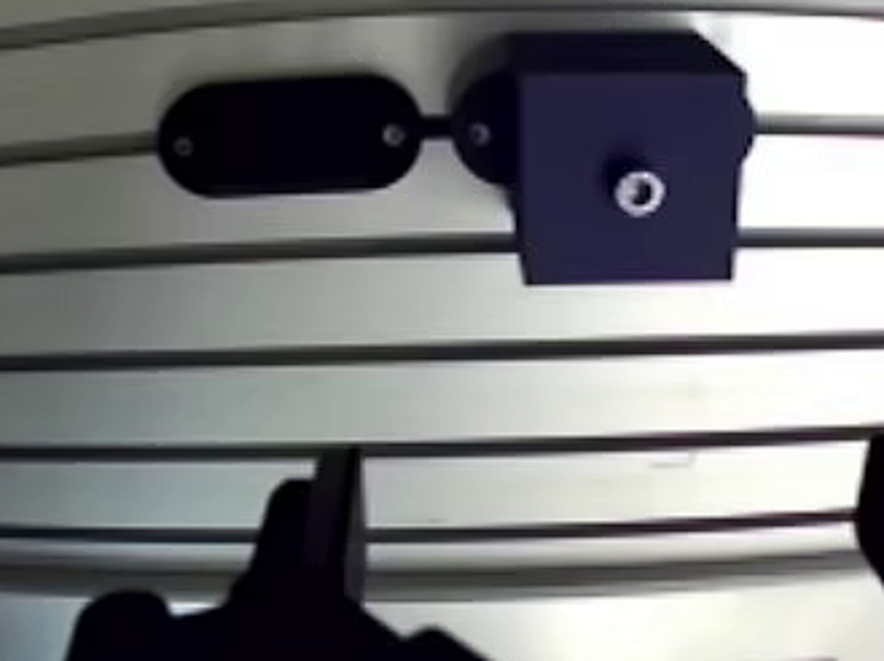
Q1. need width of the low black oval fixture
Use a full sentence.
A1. Measured across, the low black oval fixture comes to 4.6 cm.

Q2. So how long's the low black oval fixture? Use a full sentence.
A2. End to end, the low black oval fixture spans about 10.7 cm.

